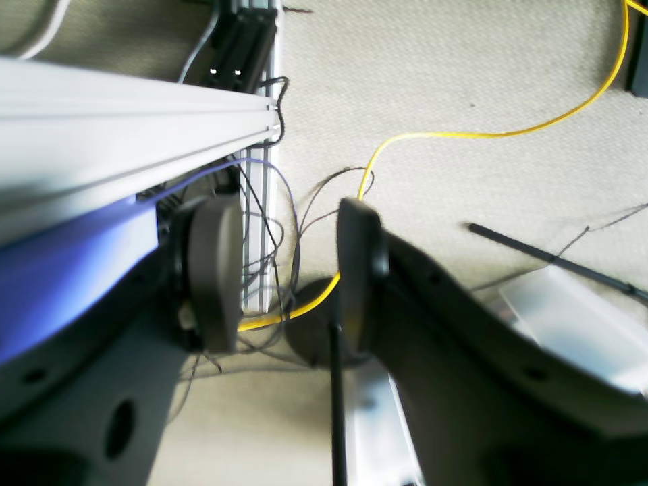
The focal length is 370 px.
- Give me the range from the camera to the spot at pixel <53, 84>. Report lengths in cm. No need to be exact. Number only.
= 13
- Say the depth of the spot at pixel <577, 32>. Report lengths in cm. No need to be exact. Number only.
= 63
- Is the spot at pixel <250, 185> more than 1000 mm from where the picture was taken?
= No
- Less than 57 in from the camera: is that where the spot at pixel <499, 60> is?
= Yes
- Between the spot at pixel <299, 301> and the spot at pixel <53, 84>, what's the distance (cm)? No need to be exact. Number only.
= 67
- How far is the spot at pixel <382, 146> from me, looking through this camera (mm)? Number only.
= 676
